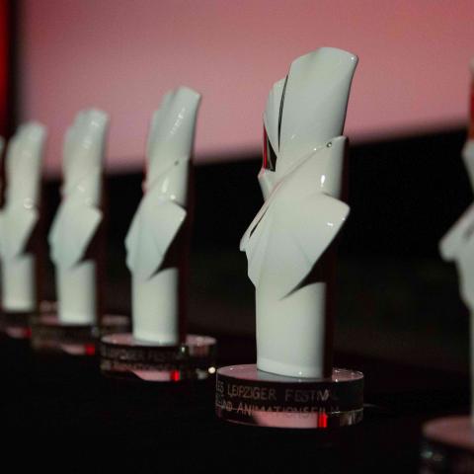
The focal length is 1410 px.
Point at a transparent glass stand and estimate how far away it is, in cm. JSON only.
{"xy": [288, 398], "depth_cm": 102.8}
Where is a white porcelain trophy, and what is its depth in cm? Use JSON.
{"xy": [296, 258], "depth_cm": 107.2}
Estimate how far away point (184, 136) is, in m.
1.300
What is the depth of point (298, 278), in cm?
107.2
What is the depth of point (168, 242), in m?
1.273
